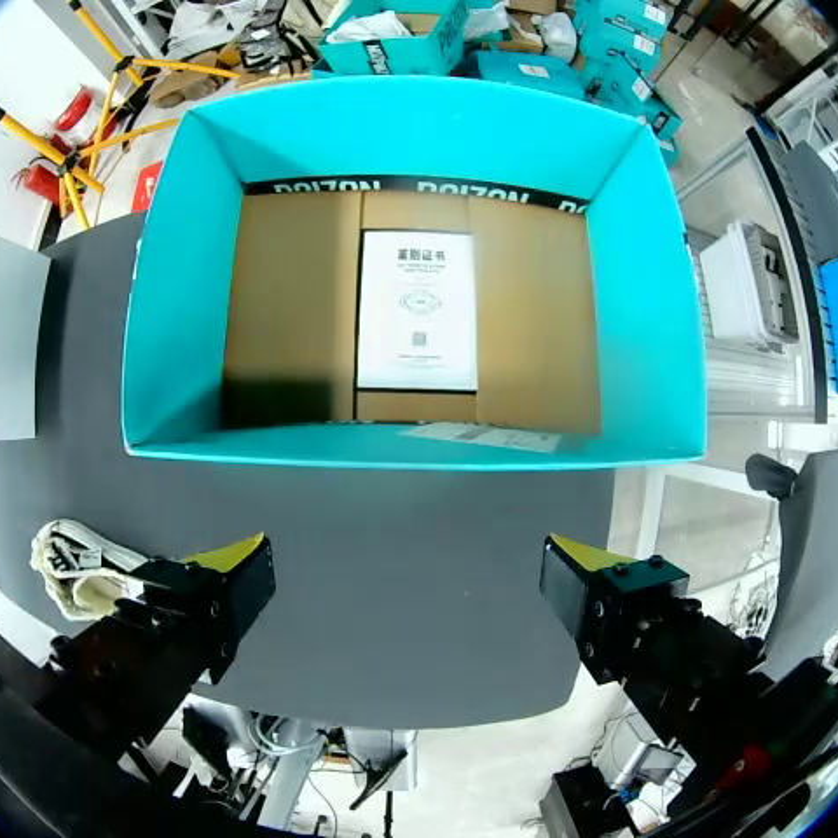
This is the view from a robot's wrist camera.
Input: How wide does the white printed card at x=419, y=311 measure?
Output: 4.5 in
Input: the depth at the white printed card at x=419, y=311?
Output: 13.7 in
